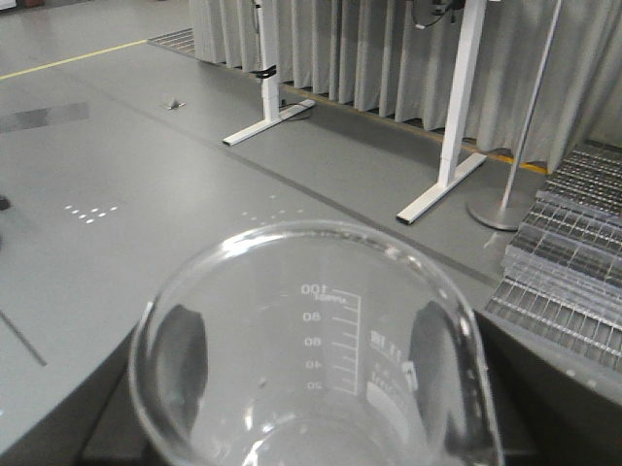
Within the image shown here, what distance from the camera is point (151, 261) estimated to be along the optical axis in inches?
67.81

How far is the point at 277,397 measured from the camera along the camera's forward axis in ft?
0.40

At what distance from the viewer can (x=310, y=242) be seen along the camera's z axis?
0.12 meters

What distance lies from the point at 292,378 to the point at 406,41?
2.38m

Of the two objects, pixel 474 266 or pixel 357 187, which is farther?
pixel 357 187

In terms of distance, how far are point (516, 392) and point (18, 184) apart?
97.30 inches

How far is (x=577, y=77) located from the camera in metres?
1.88

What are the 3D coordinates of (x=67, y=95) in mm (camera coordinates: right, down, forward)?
(-1498, -753, 3003)

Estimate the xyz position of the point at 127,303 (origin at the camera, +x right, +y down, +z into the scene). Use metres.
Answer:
(-0.586, 0.279, 1.558)

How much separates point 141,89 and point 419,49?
1.75m

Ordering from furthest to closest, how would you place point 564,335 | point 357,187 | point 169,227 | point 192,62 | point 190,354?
point 192,62 > point 357,187 > point 169,227 > point 564,335 > point 190,354

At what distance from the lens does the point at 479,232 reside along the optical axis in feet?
5.99

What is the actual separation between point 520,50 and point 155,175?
1679 millimetres

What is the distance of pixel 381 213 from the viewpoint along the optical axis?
1937mm

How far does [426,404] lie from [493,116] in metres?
2.29

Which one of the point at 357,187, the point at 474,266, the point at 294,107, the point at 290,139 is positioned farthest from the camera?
the point at 294,107

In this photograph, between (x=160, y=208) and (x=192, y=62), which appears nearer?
(x=160, y=208)

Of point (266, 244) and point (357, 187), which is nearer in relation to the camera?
point (266, 244)

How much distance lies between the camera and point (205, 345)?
0.370 feet

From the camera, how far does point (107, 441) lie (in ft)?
0.24

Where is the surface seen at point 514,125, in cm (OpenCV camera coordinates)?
(92.8, -41.4, 219.2)

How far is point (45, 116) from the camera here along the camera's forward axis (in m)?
2.69

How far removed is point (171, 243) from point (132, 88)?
1.68 meters
